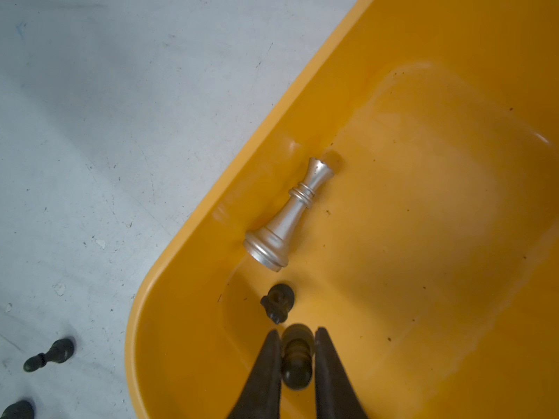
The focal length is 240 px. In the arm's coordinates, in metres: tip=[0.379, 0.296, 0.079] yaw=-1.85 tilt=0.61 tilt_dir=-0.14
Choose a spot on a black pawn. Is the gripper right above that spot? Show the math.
Black pawn: pixel (296, 362)
Spot straight below the gripper: (296, 343)
Gap right in the picture ≈ 0.002 m
Gap up in the picture ≈ -0.002 m
Picture right, in the arm's axes = (cos(yaw), sin(yaw)) = (cos(-1.85), sin(-1.85)) = (-0.276, -0.961)
Picture up, in the arm's axes = (-sin(yaw), cos(yaw)) = (0.961, -0.276)
Move = gap right × picture right + gap up × picture up = 0.002 × (-0.276, -0.961) + (-0.002) × (0.961, -0.276) = (-0.002, -0.001) m
Goal = tip + move = (0.379, 0.296) + (-0.002, -0.001) = (0.377, 0.295) m
Length of the move = √((-0.002)² + (-0.001)²) = 0.002 m
Lined up (within 0.02 m)? 0.002 < 0.02, so yes
